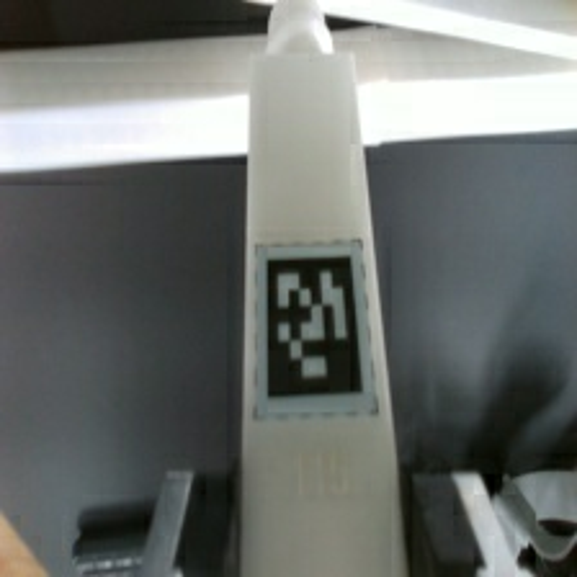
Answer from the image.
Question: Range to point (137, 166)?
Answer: Its depth is about 25 cm.

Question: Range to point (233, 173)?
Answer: Its depth is about 26 cm.

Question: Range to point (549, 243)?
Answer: Its depth is about 31 cm.

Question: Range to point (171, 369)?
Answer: Its depth is about 34 cm.

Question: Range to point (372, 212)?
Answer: Its depth is about 28 cm.

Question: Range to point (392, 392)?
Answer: Its depth is about 39 cm.

